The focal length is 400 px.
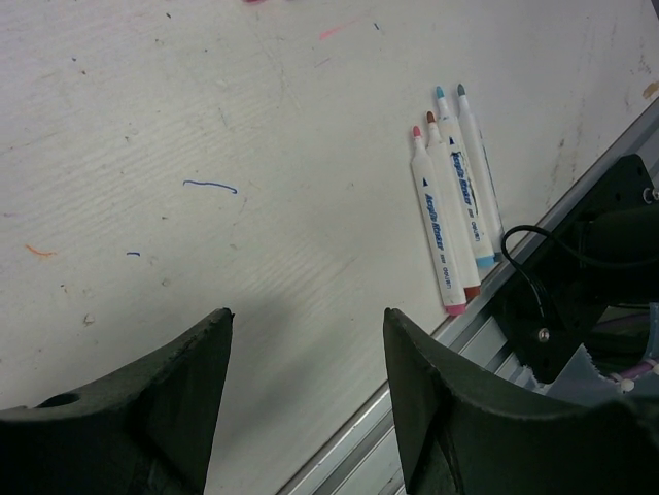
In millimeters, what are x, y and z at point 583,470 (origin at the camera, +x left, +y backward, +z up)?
(-26, -41, -23)

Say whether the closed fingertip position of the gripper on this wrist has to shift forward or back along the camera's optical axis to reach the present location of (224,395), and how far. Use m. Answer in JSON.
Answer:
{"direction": "forward", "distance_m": 0.032}

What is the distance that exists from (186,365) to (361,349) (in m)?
0.130

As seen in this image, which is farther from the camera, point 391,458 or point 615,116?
point 615,116

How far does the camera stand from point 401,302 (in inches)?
8.89

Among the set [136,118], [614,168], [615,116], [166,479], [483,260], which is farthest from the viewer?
[615,116]

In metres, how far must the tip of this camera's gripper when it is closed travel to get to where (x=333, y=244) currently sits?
0.067

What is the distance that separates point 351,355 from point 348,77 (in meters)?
0.149

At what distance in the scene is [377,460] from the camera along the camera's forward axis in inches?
8.31

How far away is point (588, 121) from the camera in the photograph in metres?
0.315

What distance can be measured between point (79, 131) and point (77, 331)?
8.0cm

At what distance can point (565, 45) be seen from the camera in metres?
0.307

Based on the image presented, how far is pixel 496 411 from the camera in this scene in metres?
0.060

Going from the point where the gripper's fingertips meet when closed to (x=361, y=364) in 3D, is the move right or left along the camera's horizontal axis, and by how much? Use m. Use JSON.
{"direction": "right", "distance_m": 0.022}

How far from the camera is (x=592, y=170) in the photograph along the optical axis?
1.023 ft

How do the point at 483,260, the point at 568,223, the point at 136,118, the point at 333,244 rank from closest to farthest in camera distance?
the point at 136,118, the point at 333,244, the point at 483,260, the point at 568,223

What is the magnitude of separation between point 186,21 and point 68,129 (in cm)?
7.2

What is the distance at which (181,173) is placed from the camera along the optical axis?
7.01 inches

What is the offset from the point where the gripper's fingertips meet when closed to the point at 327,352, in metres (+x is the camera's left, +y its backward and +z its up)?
(-0.004, -0.056, -0.027)

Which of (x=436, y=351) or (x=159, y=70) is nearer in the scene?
(x=436, y=351)

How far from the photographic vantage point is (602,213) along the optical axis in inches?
10.73

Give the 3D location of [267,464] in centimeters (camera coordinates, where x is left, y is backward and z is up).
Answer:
(3.2, -18.7, -10.0)

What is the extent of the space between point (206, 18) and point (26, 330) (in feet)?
0.507

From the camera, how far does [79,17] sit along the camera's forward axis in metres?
0.164

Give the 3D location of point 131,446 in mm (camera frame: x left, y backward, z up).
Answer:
(35, -68, -33)

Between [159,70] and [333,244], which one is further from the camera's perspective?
[333,244]

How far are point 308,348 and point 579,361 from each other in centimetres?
20.6
